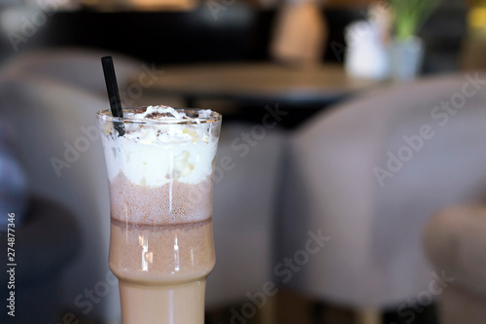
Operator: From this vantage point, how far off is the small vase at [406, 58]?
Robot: Roughly 202.6 centimetres.
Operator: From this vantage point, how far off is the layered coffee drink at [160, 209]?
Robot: Roughly 67.6 centimetres.
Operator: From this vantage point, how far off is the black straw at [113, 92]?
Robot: Roughly 66.3 centimetres.
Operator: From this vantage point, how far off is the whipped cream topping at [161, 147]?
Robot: Roughly 66.6 centimetres.
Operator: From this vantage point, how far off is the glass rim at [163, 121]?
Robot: Roughly 65.1 centimetres.
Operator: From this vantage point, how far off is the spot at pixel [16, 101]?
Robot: Roughly 146.8 centimetres.
